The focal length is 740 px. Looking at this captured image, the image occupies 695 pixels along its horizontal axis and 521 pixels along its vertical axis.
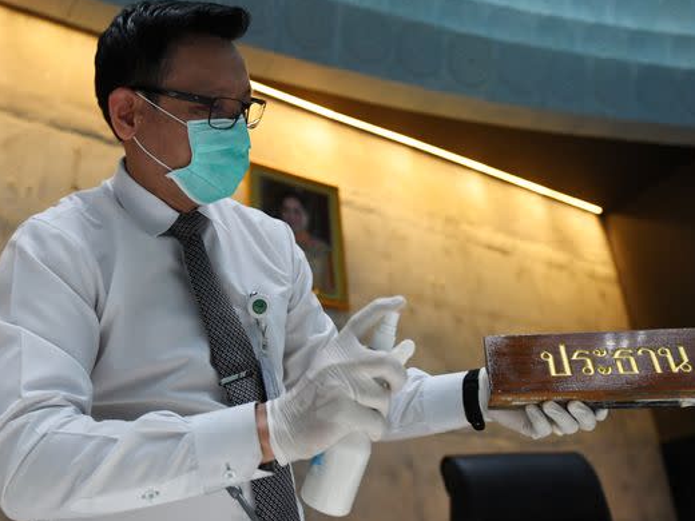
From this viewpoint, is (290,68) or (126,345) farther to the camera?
(290,68)

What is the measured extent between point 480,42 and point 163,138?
3451mm

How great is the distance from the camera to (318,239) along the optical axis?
3.87 m

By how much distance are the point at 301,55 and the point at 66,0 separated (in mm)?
1183

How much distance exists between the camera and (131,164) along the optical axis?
1.30 m

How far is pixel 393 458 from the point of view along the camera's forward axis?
3747mm

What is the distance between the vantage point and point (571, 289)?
16.8 feet

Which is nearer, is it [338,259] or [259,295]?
[259,295]

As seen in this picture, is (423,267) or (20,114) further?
(423,267)

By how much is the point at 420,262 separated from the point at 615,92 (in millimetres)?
1597

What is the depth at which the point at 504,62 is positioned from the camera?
439cm

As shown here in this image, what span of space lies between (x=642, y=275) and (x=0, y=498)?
5104 millimetres

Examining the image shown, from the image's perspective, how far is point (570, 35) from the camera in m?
4.72

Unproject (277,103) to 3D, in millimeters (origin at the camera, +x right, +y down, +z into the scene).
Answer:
(-395, -881, 4100)

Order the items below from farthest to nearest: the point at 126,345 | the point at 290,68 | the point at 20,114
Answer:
the point at 290,68 → the point at 20,114 → the point at 126,345

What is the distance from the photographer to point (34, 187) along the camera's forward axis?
10.0 ft

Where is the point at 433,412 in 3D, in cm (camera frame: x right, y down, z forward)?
(13, 24, 118)

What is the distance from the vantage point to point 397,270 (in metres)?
4.22

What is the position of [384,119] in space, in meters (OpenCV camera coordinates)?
(0.22, -0.84, 4.40)

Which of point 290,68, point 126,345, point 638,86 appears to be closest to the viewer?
point 126,345

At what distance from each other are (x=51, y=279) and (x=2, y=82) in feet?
8.31

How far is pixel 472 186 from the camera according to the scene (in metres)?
4.91

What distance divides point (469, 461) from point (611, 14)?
4.01 metres
